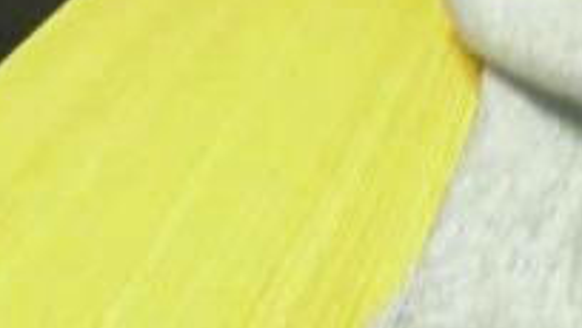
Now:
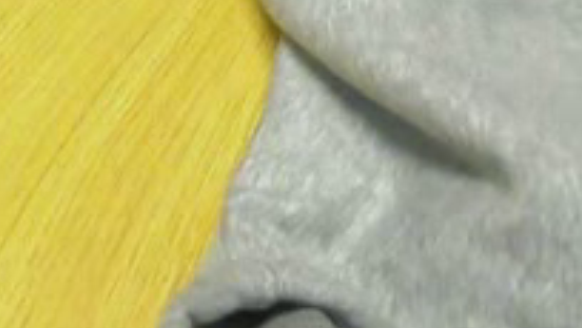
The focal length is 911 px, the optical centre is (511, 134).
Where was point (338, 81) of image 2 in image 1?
[531, 87]
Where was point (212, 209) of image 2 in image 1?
[427, 216]
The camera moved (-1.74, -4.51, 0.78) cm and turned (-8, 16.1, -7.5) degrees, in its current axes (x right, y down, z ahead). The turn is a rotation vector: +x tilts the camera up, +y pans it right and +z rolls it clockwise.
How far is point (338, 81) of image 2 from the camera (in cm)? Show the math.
Same point in image 1: (531, 87)
Lens distortion: too large to triangulate
Depth by eye ≈ 28.9 cm
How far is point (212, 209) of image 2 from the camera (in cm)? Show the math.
Same point in image 1: (427, 216)
Lens distortion: too large to triangulate
Depth by eye ≈ 26.9 cm
